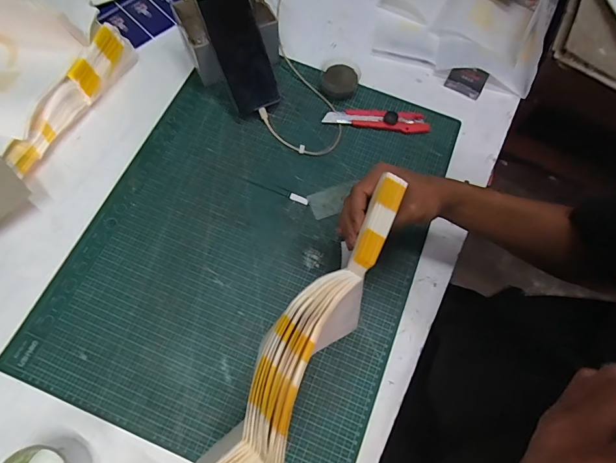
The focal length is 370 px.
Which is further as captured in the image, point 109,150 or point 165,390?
point 109,150

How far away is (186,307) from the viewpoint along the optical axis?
483 millimetres

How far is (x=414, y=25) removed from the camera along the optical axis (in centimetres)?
67.4

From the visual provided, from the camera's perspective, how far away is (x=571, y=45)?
21.38 inches

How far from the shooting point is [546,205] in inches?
16.45

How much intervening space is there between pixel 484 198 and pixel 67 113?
59.5cm

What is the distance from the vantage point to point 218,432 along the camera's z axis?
43.6cm

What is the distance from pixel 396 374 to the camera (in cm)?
46.9

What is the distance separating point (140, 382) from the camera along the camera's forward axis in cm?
45.0

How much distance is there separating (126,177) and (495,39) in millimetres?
651

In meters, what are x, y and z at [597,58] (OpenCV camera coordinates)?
(0.430, -0.256, 0.544)

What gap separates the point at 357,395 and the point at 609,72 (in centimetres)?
59.2

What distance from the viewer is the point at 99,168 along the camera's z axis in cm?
54.6

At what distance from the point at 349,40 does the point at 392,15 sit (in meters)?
0.112

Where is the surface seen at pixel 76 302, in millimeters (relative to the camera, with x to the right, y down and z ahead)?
(-303, 92, 479)

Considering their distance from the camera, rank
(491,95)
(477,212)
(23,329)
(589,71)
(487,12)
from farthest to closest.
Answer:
(487,12) > (491,95) > (589,71) > (23,329) > (477,212)

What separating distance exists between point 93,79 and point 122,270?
306mm

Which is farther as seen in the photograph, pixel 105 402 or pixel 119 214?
pixel 119 214

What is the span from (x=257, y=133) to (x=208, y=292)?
25.9 cm

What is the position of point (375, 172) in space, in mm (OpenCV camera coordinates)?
(74, -64, 398)

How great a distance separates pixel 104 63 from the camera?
22.53 inches

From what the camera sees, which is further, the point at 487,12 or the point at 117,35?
the point at 487,12

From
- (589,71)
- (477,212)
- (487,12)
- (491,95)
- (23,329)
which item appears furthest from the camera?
(487,12)
